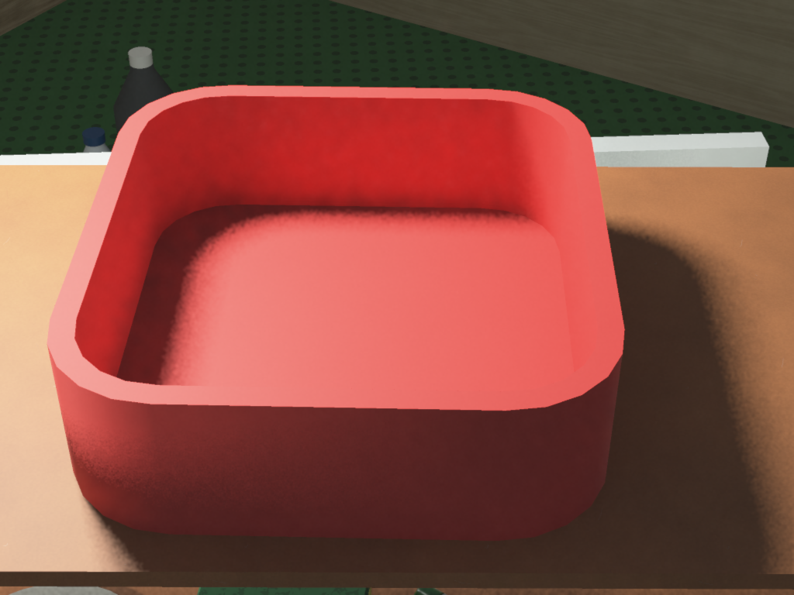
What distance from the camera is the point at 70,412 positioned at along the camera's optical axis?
0.351 meters

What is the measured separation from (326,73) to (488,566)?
329.6cm

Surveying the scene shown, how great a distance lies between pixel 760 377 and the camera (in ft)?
1.357

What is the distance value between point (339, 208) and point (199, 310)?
0.240ft

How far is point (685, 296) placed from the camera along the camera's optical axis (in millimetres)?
446

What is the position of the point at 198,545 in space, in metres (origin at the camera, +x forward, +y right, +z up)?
(0.359, -0.053, -0.066)

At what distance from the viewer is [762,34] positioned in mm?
3267

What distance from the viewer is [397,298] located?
1.443ft

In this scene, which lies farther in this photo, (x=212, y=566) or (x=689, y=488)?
(x=689, y=488)

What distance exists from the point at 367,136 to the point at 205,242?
67mm

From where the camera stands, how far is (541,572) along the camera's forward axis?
0.352 m

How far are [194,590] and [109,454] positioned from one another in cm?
27.7

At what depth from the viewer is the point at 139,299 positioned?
439 mm

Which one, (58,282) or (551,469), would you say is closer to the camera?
(551,469)

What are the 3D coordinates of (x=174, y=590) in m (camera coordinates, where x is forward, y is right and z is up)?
(0.610, -0.101, -0.133)

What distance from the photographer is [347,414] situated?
0.334 metres

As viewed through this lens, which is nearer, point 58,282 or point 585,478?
point 585,478
